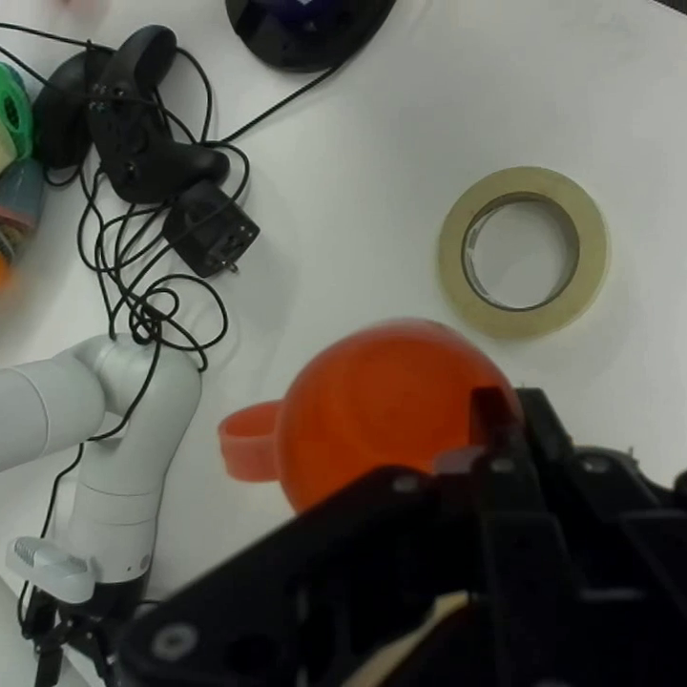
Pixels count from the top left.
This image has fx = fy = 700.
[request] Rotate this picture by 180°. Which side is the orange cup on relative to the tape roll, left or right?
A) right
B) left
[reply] A)
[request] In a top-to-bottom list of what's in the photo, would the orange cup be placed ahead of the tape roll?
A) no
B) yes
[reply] A)
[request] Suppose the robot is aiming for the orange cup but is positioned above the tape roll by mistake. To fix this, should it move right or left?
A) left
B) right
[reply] A)
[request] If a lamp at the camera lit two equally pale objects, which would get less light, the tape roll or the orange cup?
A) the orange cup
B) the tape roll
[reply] B)
